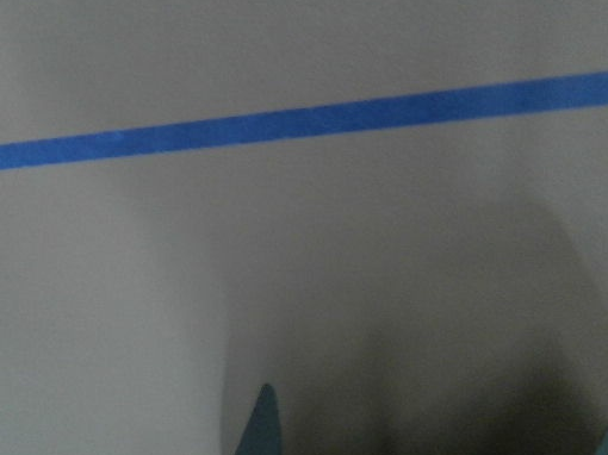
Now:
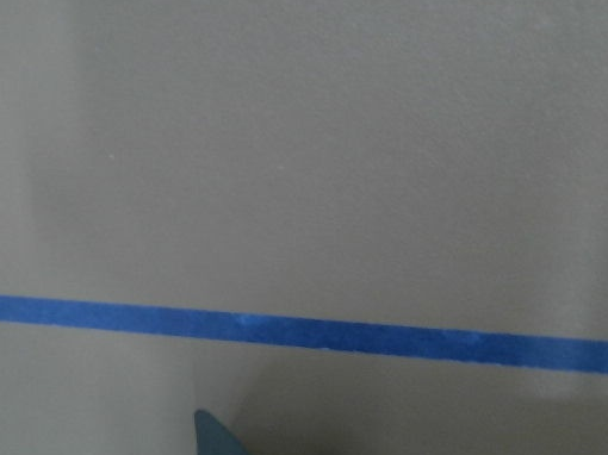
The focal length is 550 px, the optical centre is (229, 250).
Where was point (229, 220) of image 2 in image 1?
out of view
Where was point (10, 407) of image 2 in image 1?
out of view
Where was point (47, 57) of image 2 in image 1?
out of view
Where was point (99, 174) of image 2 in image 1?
out of view
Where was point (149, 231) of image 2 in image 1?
out of view
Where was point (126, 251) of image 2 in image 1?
out of view
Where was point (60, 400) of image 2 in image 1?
out of view
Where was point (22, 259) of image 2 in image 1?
out of view
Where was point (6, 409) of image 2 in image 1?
out of view
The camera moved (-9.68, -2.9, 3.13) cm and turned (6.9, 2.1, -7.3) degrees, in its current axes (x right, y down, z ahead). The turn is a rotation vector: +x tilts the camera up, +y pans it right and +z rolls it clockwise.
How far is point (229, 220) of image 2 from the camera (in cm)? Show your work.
In image 1: out of view, so can't triangulate
Depth by eye ~ 17.2 cm
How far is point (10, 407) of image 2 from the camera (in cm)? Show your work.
In image 1: out of view, so can't triangulate
Depth by eye ~ 21.0 cm
